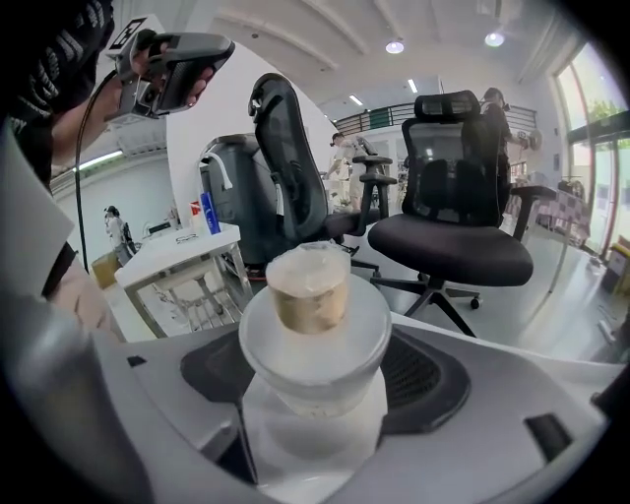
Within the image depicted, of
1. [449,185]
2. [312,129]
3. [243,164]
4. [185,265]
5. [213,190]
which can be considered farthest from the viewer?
[312,129]

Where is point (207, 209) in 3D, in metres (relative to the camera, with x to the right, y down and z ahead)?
(-0.457, -0.173, 0.524)

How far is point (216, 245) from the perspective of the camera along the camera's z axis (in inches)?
19.50

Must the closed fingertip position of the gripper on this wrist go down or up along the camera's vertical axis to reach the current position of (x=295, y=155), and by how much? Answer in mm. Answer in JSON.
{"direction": "up", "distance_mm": 438}

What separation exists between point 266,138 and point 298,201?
1.231 feet

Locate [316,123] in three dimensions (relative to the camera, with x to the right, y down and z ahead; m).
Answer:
(-0.016, -2.918, 2.790)

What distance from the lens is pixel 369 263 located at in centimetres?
96.3

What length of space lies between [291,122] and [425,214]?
751 millimetres

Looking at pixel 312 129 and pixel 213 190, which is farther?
pixel 312 129

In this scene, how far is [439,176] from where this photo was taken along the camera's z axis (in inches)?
22.46

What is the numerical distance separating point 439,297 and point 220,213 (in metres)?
1.46

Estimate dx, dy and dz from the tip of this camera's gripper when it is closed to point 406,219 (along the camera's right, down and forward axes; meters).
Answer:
(0.399, -0.193, 0.485)

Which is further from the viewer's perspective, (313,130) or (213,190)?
(313,130)

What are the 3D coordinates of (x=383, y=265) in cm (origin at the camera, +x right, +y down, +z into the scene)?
(51.0, 11.2, 108.5)

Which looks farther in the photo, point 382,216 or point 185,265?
point 382,216

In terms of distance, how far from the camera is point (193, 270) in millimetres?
463

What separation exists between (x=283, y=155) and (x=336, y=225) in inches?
15.95

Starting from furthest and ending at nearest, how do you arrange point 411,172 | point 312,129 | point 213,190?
1. point 312,129
2. point 213,190
3. point 411,172

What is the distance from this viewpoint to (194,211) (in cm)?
81.8

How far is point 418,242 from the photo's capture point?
0.37 meters

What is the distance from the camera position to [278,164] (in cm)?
66.4

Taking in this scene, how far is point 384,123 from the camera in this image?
13.748ft

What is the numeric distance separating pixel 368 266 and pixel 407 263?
594 millimetres

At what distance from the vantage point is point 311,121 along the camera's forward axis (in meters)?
2.66

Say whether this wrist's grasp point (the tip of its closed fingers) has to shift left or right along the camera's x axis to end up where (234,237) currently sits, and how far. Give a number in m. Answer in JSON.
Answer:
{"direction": "left", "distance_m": 0.320}

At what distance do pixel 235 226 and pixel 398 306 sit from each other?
2.906 ft

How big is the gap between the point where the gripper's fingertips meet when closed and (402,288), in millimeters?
737
